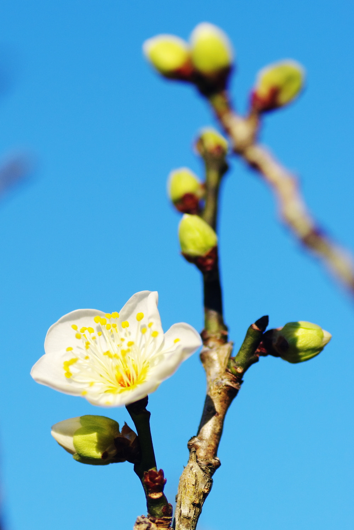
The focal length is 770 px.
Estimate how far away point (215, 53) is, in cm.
8.1
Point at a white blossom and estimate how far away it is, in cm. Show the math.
Location: (113, 353)
Edges: (32, 369), (199, 335)
Span in pixels = sqrt((199 - 32)**2 + (369 - 335)**2) = 170 px
Real span ~ 2.5 cm
Depth = focal length * real span / span in pixels = 770 * 2.5 / 170 = 11.3 cm
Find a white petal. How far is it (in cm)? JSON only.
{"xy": [66, 330], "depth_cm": 11.3}
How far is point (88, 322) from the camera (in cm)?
11.4
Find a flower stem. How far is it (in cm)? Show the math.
Location: (148, 464)
Edges: (136, 401), (161, 526)
Span in pixels = sqrt((161 - 136)**2 + (526 - 401)**2) = 127 px
Real span ~ 1.7 cm
Depth = focal length * real span / span in pixels = 770 * 1.7 / 127 = 10.3 cm
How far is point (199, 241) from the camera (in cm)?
10.4
